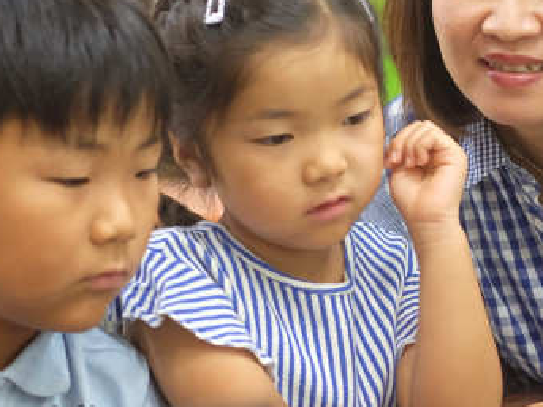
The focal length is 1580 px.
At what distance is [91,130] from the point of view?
0.91 metres

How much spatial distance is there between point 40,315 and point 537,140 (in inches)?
25.4

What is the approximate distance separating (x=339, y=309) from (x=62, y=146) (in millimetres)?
347

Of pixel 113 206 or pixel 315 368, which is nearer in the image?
pixel 113 206

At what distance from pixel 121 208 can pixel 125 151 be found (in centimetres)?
4

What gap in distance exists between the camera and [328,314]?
3.86 ft

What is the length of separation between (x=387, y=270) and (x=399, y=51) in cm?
32

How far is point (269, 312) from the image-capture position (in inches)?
45.1

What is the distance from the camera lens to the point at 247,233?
46.4 inches

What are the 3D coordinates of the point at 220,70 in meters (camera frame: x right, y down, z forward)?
(-0.04, -0.09, 1.11)

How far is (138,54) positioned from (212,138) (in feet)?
0.62

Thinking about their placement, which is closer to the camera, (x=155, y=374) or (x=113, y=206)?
(x=113, y=206)

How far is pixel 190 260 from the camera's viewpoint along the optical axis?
1142 millimetres

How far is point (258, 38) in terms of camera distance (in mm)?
1112

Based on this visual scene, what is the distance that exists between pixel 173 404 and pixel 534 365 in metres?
0.46

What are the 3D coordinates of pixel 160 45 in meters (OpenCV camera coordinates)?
(-0.07, -0.10, 0.99)

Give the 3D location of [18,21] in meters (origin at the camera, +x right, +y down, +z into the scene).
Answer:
(-0.15, -0.11, 0.93)

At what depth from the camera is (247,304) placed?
1.14m

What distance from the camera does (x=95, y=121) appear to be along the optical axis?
91 centimetres

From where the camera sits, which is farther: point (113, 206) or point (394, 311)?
point (394, 311)

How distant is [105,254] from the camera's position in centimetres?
92
